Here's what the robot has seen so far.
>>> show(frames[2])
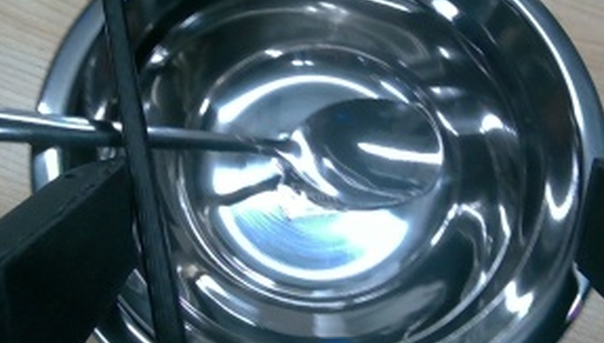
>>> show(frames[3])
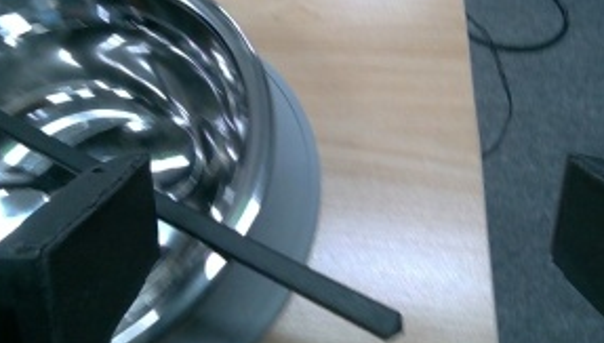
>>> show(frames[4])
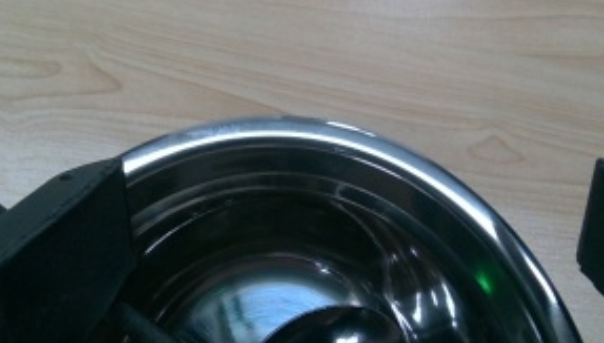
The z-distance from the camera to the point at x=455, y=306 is 12.2 cm.
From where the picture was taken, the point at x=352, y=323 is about 13.3 cm away.
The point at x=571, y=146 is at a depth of 17.5 cm.
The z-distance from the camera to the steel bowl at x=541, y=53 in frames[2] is 11.9 cm.
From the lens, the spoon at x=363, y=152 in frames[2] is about 14.1 cm away.
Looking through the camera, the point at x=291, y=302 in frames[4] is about 14.0 cm away.
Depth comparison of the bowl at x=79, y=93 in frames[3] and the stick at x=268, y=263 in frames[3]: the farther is the bowl.
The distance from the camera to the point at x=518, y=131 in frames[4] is 17.7 cm.
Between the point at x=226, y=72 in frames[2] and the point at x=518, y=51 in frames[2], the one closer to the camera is the point at x=518, y=51 in frames[2].
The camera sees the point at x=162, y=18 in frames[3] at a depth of 15.3 cm.
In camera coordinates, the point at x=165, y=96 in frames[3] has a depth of 16.7 cm.
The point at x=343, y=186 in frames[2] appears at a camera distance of 14.2 cm.
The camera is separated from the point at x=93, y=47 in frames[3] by 16.7 cm.
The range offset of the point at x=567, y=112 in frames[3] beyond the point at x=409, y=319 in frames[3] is 77.2 cm.
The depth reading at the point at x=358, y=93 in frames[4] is 18.0 cm.
